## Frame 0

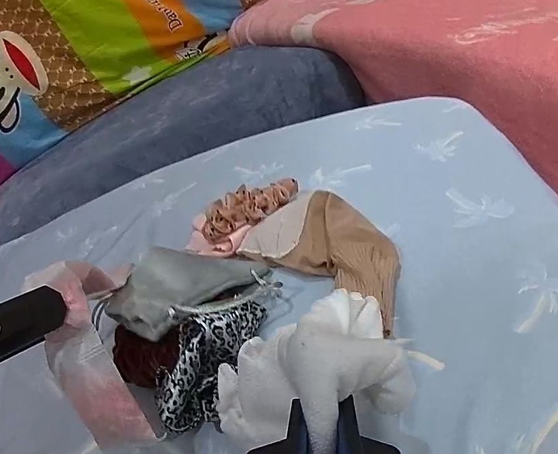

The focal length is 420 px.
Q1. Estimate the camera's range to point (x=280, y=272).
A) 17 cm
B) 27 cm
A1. B

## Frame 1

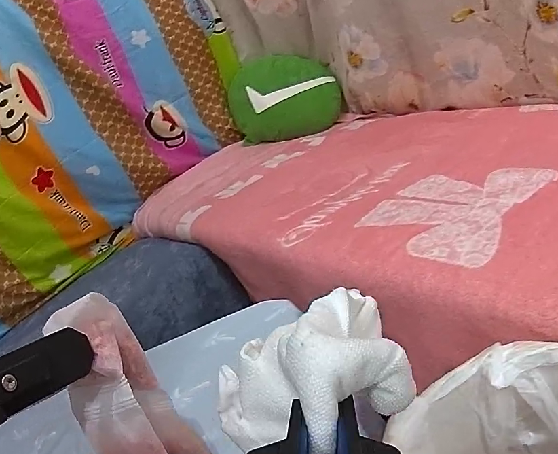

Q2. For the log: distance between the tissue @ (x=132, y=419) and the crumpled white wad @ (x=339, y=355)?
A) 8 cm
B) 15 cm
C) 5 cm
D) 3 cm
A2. A

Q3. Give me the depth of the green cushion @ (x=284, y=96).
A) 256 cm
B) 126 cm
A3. B

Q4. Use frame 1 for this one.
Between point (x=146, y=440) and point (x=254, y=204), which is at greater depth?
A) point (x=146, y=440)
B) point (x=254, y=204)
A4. B

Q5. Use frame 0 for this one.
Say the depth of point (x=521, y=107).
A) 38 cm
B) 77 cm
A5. A

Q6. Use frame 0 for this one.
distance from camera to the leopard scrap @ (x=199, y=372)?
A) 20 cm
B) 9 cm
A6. A

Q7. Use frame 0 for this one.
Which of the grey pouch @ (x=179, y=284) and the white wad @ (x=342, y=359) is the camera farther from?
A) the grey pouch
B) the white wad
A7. A

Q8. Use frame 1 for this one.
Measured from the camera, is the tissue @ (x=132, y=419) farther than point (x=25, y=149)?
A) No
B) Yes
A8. A

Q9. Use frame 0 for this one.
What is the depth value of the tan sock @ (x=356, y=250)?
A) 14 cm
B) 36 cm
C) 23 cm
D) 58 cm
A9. C

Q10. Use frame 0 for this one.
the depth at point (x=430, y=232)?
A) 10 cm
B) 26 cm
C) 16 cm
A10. B

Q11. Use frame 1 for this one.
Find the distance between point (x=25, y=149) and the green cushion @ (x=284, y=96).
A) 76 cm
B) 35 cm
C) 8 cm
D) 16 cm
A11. A

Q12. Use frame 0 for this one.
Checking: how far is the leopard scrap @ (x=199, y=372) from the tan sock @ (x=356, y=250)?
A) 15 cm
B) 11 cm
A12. B

